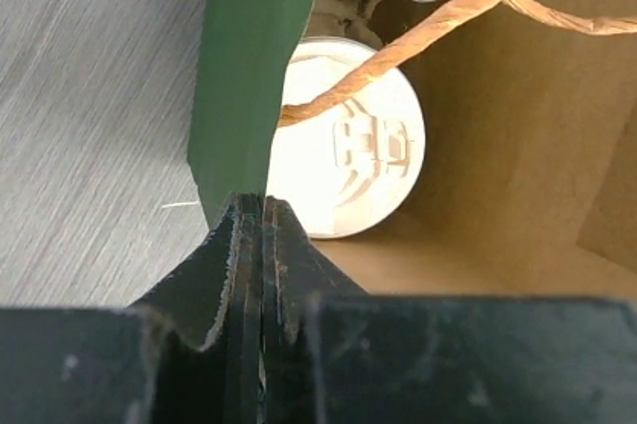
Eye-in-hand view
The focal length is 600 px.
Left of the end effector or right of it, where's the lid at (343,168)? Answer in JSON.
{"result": "right"}
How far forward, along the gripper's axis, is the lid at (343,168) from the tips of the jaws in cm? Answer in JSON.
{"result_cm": 7.2}
